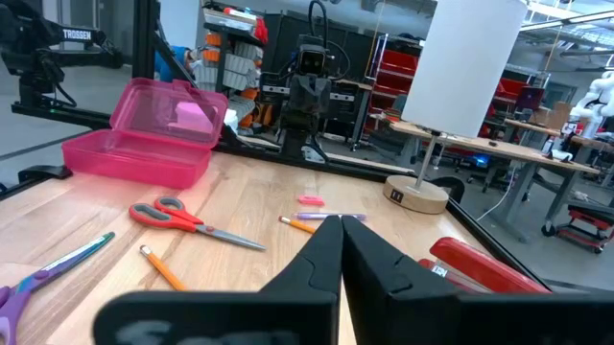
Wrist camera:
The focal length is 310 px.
The correct sideways move for the gripper to avoid the orange pencil at (297, 224) is to the right.
Moving the red-handled scissors at (167, 215) over to the orange pencil at (297, 224) requires a horizontal shift in the frame to the right.
